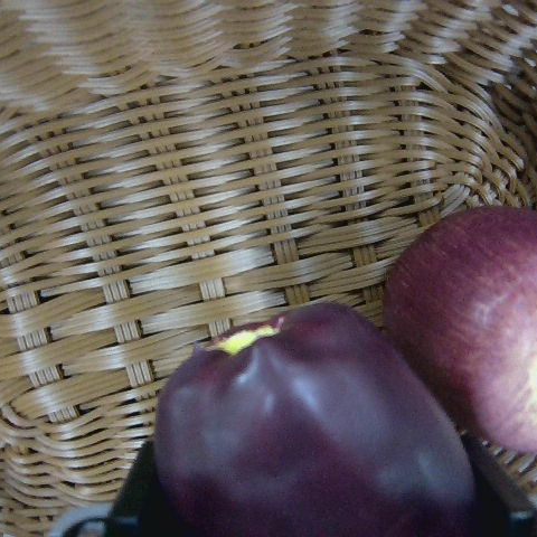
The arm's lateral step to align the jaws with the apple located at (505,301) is 56 mm right.
